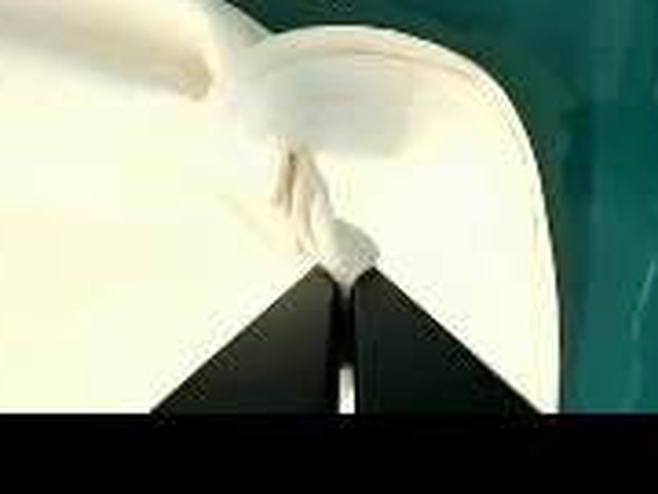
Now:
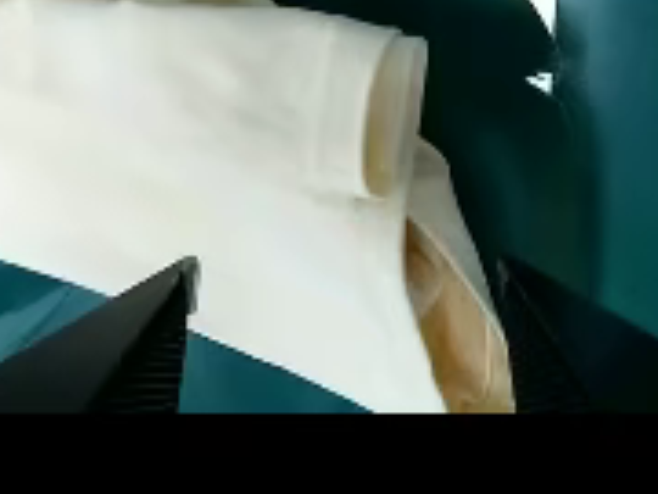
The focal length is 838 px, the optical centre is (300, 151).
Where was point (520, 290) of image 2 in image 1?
on the gripper
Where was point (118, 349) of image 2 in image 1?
on the gripper
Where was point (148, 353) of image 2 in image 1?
on the gripper
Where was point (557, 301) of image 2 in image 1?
on the gripper
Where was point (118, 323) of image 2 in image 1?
on the gripper
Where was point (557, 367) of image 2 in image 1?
on the gripper
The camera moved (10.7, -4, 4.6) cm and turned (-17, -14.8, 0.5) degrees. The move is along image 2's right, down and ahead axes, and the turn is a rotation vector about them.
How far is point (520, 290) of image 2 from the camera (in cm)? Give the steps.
Same point in image 1: it moves with the camera, so can't triangulate
Depth by eye ≈ 14.7 cm
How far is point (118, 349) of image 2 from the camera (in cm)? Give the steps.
Same point in image 1: it moves with the camera, so can't triangulate
Depth by eye ≈ 12.6 cm
